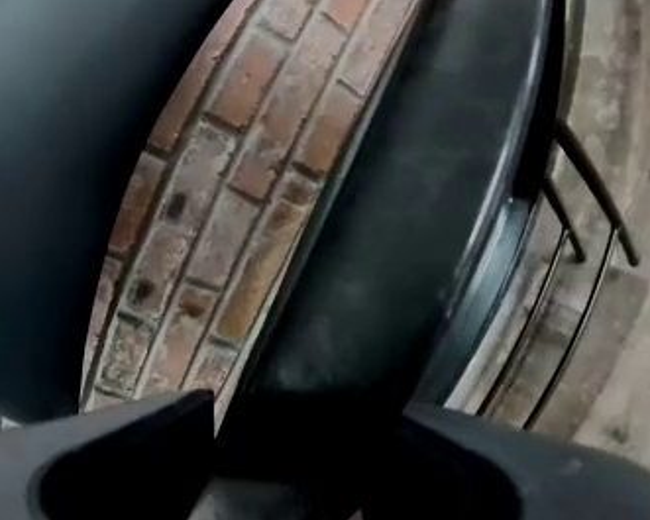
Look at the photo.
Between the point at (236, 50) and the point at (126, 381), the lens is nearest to the point at (236, 50).
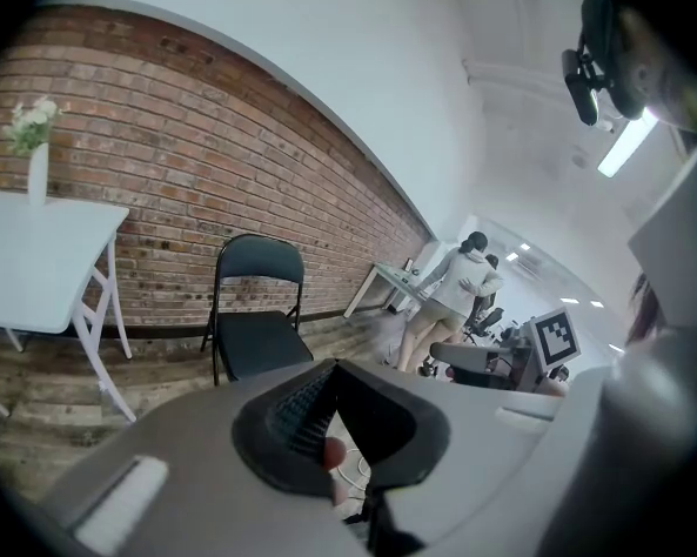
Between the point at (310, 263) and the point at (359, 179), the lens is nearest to the point at (359, 179).
